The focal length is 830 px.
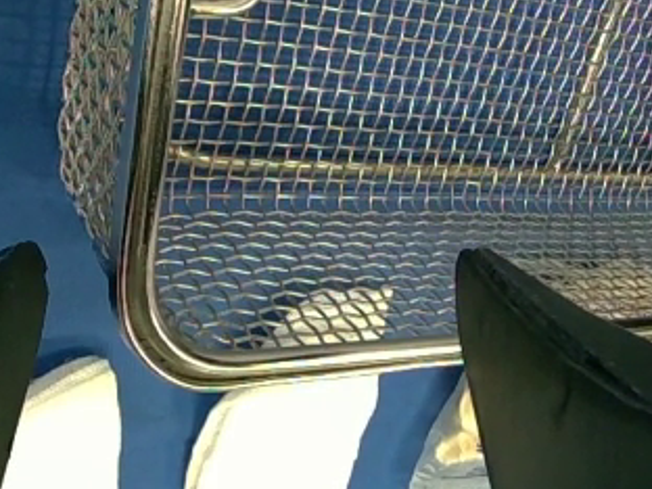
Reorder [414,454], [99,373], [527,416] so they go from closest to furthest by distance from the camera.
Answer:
1. [527,416]
2. [99,373]
3. [414,454]

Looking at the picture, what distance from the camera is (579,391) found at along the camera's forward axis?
9.3 centimetres

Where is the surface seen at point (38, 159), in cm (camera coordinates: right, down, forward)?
(-6.6, -1.9, 18.3)

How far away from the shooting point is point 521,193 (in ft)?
0.86

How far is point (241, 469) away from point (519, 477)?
0.14 m

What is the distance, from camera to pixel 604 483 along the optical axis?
3.42 inches

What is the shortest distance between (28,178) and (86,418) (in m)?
0.07

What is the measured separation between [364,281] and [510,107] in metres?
0.09

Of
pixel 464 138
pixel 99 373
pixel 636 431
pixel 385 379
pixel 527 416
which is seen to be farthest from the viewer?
pixel 385 379

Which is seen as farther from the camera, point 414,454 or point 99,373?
point 414,454

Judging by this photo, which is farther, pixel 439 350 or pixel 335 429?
pixel 335 429

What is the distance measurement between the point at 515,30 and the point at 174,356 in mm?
148

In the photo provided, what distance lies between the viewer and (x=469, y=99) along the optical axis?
0.775 ft

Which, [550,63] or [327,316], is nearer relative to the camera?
[327,316]

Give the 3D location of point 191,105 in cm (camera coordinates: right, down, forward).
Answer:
(-3.2, -3.3, 19.1)

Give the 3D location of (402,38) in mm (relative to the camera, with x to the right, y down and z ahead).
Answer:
(20, -55, 216)

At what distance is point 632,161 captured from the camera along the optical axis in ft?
0.94

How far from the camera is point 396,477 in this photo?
307mm

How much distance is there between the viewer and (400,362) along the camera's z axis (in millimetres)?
174

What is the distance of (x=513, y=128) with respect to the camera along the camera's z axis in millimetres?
251

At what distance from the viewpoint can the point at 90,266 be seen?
0.20m

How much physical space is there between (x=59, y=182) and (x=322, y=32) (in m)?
0.07

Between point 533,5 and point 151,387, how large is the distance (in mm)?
153
